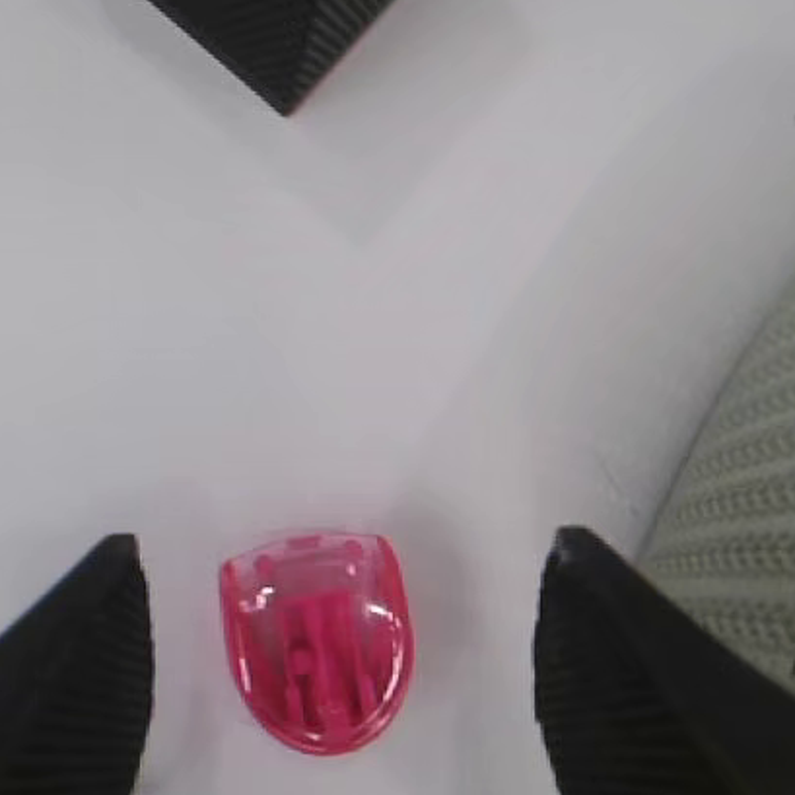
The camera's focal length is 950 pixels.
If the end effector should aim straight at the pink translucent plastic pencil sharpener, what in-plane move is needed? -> left: 0.005 meters, then down: 0.052 meters
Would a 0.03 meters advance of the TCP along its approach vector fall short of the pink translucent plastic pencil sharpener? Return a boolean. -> true
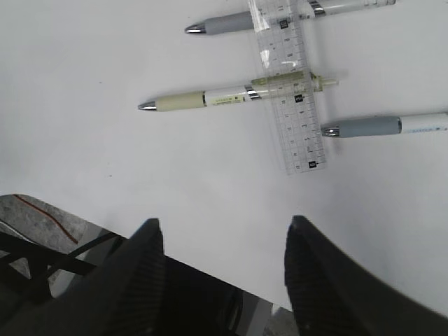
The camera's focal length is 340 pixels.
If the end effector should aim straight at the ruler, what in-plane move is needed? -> right: 0.039 meters, then up: 0.060 meters
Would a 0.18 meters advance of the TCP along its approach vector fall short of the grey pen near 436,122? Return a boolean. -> false
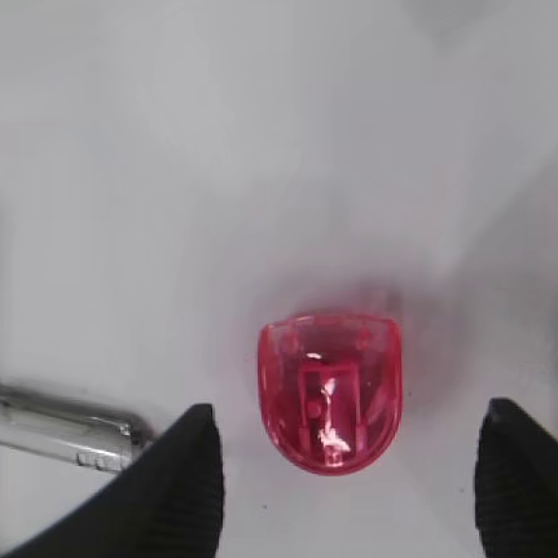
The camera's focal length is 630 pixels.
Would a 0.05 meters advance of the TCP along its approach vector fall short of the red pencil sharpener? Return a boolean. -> false
